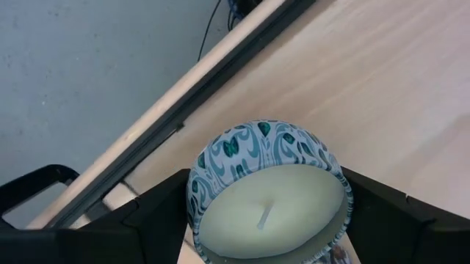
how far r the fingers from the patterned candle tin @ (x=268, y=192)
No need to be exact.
Something like 1 inch.
